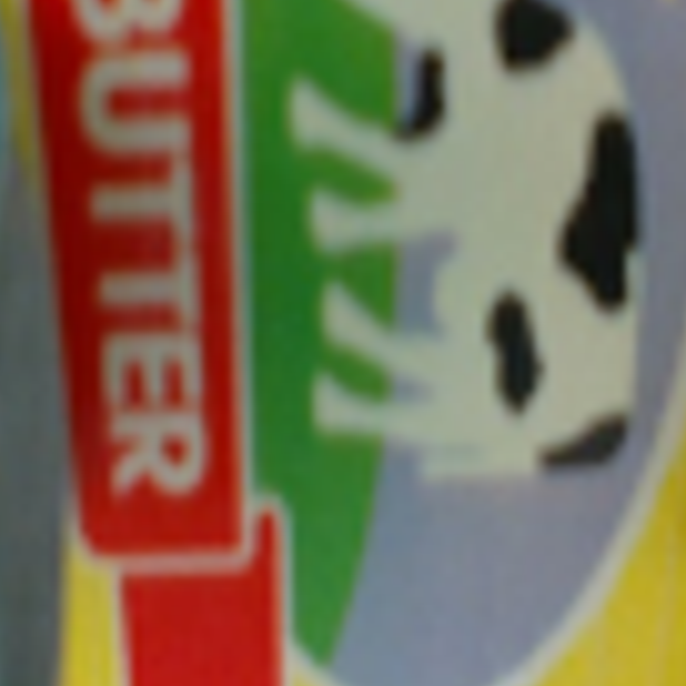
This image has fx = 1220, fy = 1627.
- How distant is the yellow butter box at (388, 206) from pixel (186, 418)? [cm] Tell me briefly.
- Around 1.5 centimeters, point to point.
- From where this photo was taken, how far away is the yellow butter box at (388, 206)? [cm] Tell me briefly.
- Maybe 6.5 centimeters.
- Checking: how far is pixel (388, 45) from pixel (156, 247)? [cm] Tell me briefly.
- Close to 1.5 centimeters.
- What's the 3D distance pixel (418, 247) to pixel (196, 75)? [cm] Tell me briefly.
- roughly 1.4 centimeters
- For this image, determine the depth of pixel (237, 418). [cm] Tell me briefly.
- 6.9 centimeters, roughly.
